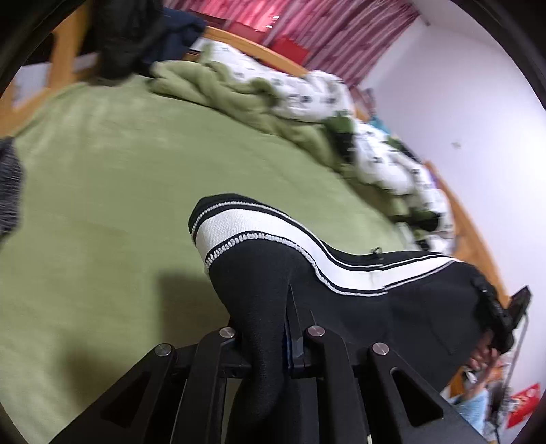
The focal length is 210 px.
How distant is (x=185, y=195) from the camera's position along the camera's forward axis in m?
0.32

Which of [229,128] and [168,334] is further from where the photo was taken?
[229,128]

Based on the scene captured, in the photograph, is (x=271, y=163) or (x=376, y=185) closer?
(x=271, y=163)

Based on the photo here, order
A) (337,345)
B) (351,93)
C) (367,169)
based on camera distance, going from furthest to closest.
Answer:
(351,93)
(367,169)
(337,345)

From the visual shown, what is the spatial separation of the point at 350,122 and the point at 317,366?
0.82 metres

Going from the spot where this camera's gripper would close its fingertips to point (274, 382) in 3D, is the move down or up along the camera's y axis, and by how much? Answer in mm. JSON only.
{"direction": "down", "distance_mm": 19}

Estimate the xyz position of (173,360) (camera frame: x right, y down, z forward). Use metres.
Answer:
(-0.036, 0.046, 0.063)

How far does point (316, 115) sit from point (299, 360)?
0.76 metres

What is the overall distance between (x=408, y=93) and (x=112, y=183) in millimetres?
2618

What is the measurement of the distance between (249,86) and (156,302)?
0.65 m

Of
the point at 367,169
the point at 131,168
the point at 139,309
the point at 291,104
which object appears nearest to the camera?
the point at 139,309

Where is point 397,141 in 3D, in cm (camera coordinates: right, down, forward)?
(57.9, -43.5, 75.4)

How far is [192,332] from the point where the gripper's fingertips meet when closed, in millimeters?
137

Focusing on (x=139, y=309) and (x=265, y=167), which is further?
(x=265, y=167)

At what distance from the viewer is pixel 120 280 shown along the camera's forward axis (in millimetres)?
193

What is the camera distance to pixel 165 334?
0.623 feet

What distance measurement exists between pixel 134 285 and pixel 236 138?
46.3cm

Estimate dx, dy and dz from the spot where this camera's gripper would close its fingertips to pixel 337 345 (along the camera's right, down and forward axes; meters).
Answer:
(0.025, 0.005, -0.062)

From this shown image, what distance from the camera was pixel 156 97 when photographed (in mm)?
460

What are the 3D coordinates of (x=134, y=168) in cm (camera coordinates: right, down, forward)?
(-23.0, -11.7, 29.1)

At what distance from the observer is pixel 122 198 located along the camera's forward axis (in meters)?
0.25

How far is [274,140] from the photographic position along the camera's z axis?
0.64 meters

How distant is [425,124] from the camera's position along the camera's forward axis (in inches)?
53.54

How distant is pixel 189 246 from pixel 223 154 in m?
0.27

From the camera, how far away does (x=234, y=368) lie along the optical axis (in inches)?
2.63

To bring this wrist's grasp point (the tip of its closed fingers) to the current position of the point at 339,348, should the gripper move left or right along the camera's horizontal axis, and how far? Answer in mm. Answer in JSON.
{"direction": "right", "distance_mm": 26}

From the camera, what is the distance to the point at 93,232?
0.653 ft
